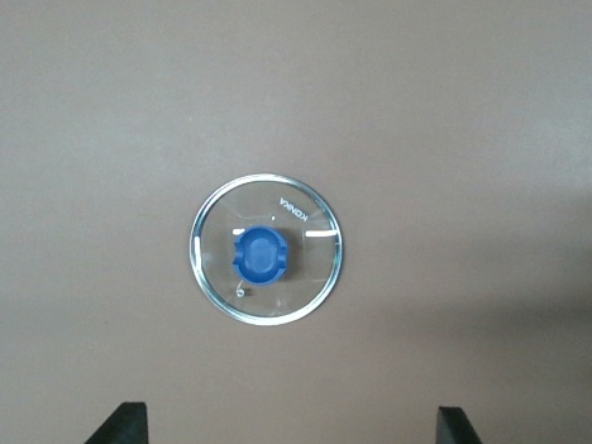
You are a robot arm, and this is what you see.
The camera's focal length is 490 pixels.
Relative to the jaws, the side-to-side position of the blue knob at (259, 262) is 2.2 inches left.
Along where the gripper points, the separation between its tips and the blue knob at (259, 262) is 13.7 inches.
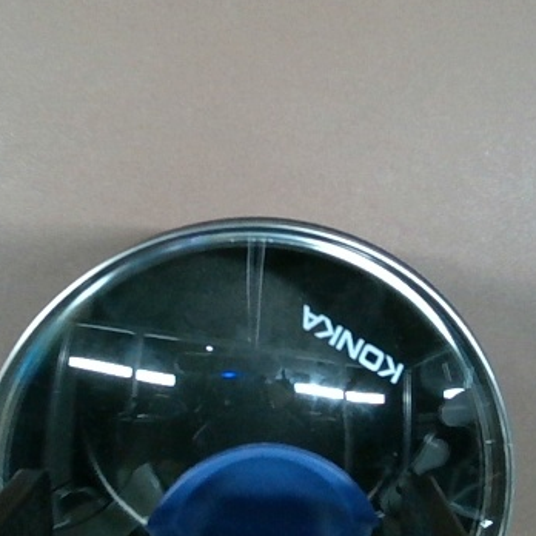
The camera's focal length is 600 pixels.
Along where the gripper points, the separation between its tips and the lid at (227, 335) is 1.2 inches.
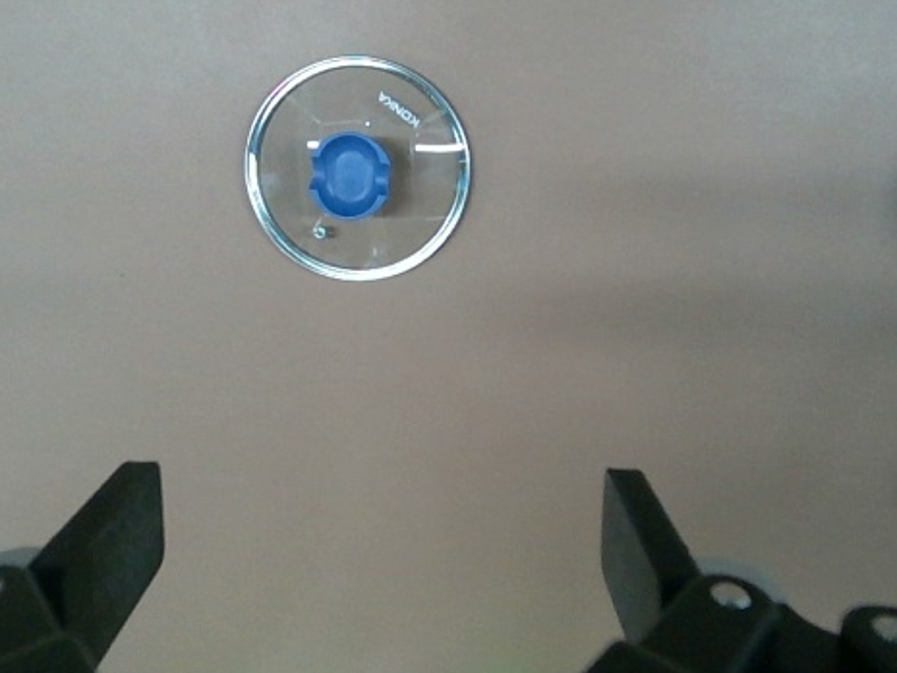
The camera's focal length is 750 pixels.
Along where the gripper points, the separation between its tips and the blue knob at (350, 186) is 14.6 inches.
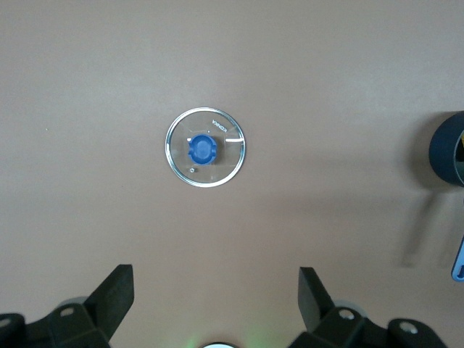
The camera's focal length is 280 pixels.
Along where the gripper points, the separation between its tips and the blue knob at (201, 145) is 15.9 inches.
